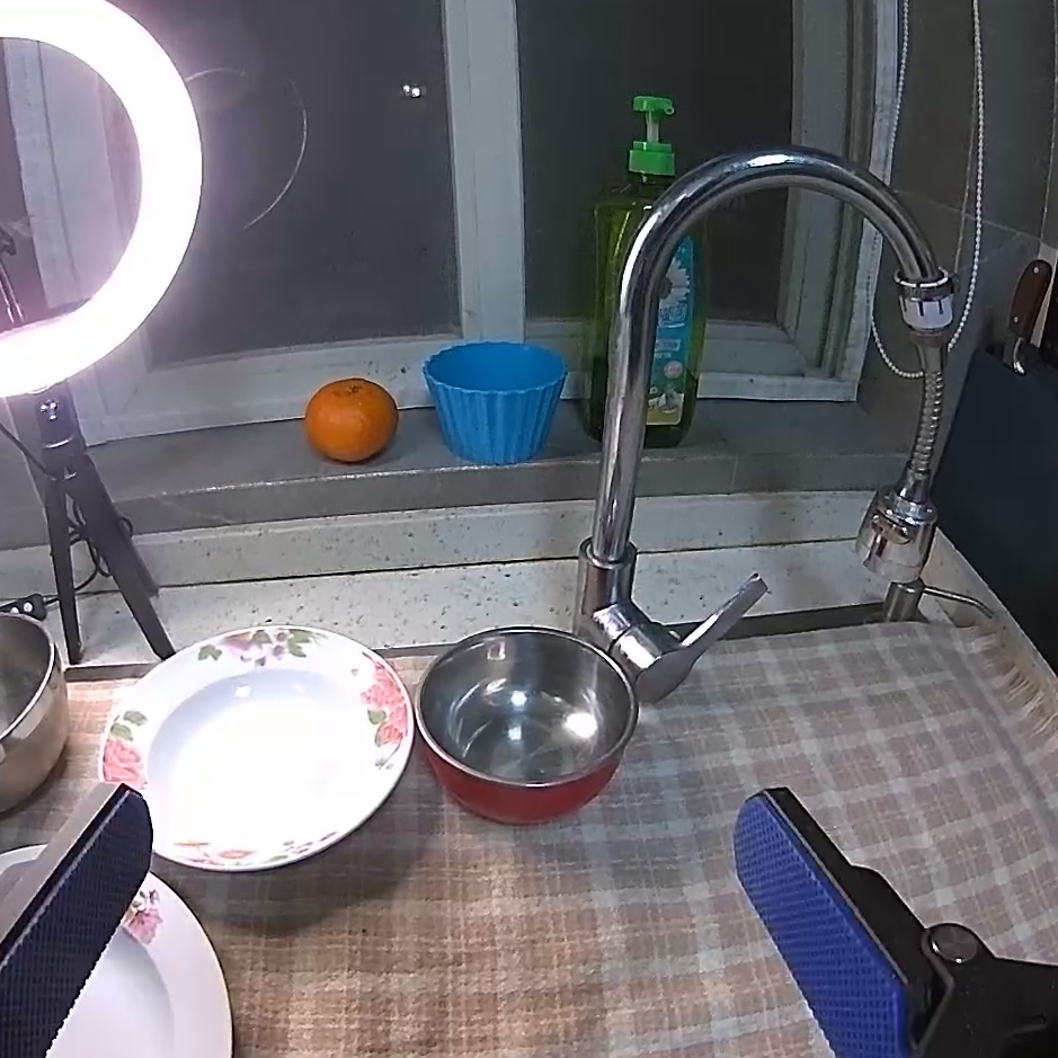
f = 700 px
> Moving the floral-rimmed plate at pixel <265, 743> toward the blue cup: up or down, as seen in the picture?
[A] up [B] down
[A]
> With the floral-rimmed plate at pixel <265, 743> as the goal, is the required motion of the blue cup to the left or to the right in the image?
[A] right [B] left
[B]
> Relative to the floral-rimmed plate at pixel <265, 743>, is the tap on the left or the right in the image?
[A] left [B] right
[B]
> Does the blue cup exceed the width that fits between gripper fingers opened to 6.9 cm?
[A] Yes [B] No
[A]
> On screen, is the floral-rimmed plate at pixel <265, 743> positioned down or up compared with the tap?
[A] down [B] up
[A]
